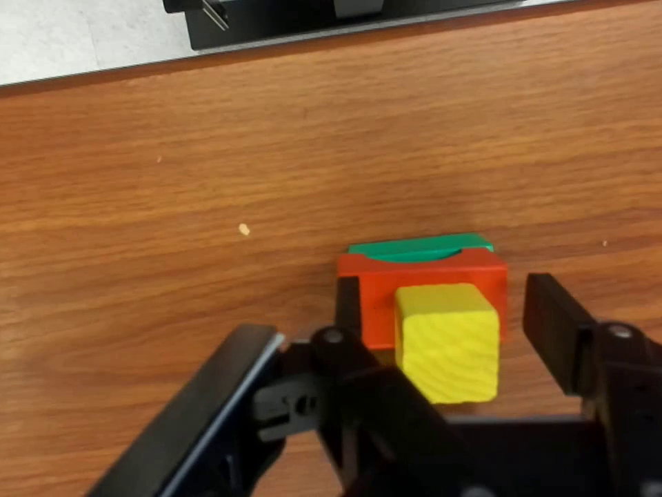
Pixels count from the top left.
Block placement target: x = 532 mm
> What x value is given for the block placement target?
532 mm
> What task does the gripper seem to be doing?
It seems to be stacking or picking up coloured toy blocks.
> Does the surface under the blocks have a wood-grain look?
Yes, it does.
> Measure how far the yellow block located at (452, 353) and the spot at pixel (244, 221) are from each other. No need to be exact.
12 cm
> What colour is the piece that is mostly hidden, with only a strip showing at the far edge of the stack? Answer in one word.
Green
